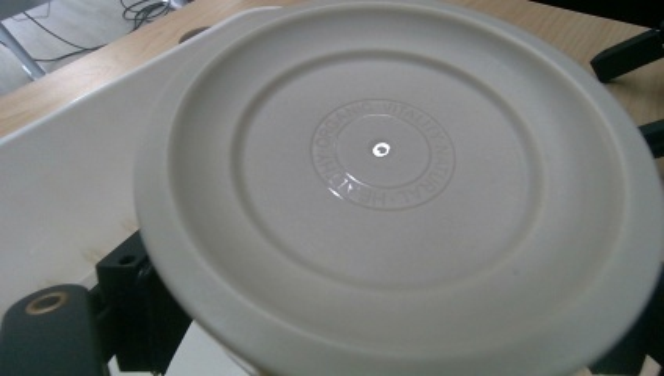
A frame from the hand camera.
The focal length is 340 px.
**Work out how far the surface at 74,155 is from the camera's viewpoint. In centimeters, please. No need to be exact. Answer in a sentence.**
It's roughly 16 centimeters from the lens.

**Work out how far the surface at 33,72 is from the camera's viewpoint. In centimeters, please. No need to be exact. Answer in a sentence.**
It's roughly 137 centimeters from the lens.

**Work out how far the surface at 119,160 is from the camera's viewpoint. In centimeters, please. No need to be exact. Answer in a sentence.**
It's roughly 18 centimeters from the lens.

**Work out how far the surface at 96,152 is from the camera's viewpoint. In centimeters, please. No need to be exact. Answer in a sentence.**
It's roughly 17 centimeters from the lens.

**Work out how far the surface at 108,234 is from the camera's viewpoint. In centimeters, please. No need to be exact. Answer in a sentence.**
It's roughly 20 centimeters from the lens.

